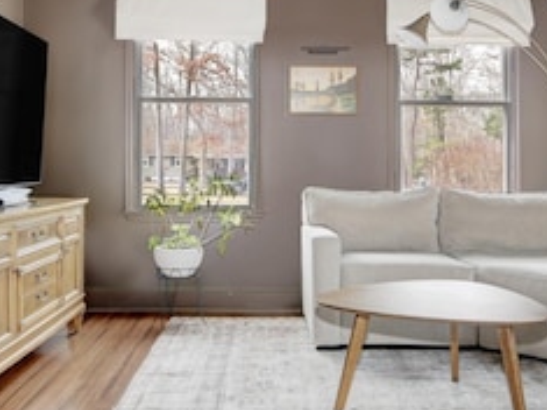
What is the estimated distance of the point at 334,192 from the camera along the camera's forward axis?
14.9ft

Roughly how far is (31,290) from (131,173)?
1658 millimetres

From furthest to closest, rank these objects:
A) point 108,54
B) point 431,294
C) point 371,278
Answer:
1. point 108,54
2. point 371,278
3. point 431,294

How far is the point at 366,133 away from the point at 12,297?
272 centimetres

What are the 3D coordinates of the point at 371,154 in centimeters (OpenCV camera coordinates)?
(68, -36, 511)

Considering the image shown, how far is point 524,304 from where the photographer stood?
9.87 feet

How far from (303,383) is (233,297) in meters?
1.80

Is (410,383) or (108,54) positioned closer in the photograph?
(410,383)

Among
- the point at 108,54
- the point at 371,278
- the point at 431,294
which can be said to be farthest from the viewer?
the point at 108,54

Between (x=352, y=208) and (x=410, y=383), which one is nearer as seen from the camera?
(x=410, y=383)

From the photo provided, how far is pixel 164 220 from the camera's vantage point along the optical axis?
5064 millimetres

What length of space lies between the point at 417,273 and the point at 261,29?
2.05 meters

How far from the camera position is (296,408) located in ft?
9.87

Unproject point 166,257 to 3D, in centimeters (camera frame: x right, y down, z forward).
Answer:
(-68, 33, 467)

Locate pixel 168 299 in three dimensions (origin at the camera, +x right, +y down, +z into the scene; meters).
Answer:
(-0.71, 0.64, 5.05)

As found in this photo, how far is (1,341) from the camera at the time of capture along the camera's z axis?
316 cm

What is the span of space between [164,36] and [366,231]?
1.91 metres

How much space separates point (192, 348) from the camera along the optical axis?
13.3 ft

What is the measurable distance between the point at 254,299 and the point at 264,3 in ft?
6.65

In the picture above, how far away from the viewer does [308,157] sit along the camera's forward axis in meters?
5.11

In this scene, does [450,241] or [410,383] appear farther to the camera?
[450,241]

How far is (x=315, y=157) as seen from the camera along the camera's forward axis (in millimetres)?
5105

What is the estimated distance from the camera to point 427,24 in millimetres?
5021
